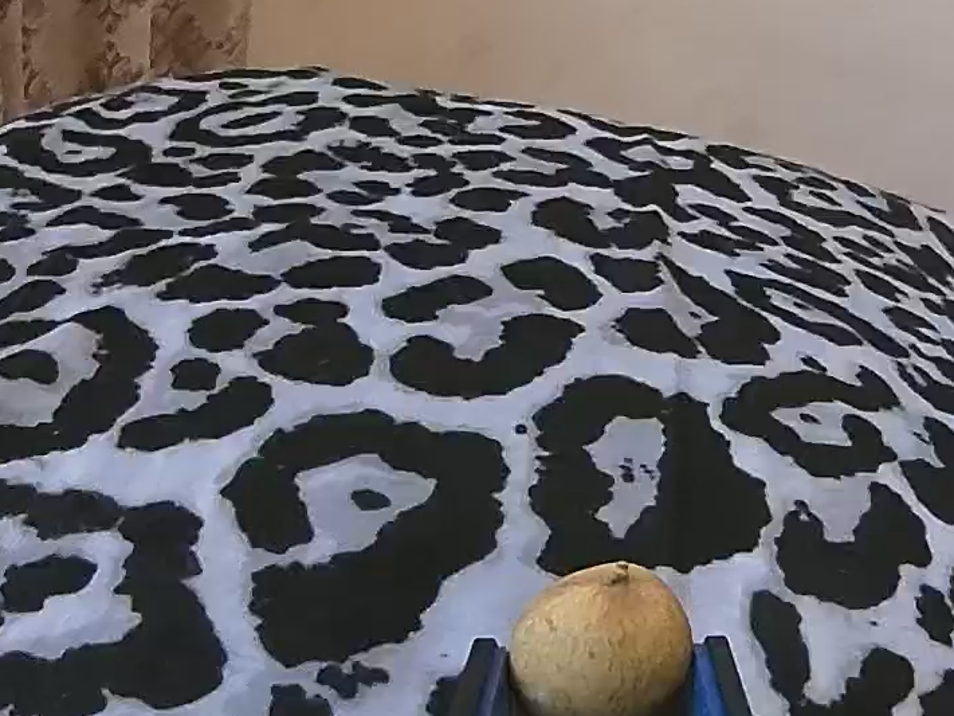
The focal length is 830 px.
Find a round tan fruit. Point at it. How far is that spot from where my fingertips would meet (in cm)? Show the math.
Where the fingertips would meet: pixel (597, 667), depth: about 13.1 cm
Round tan fruit: pixel (604, 641), depth: about 11.3 cm
Forward = object depth - fingertip depth = 11.3 - 13.1 = -1.8 cm
Right of the fingertips: about 0.1 cm
Down from the fingertips: about -0.8 cm
Distance = sqrt(forward^2 + right^2 + down^2) = sqrt((-1.8)^2 + 0.1^2 + (-0.8)^2) = 2.0 cm
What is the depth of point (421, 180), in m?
0.343
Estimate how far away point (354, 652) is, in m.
0.169
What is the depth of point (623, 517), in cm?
21.5
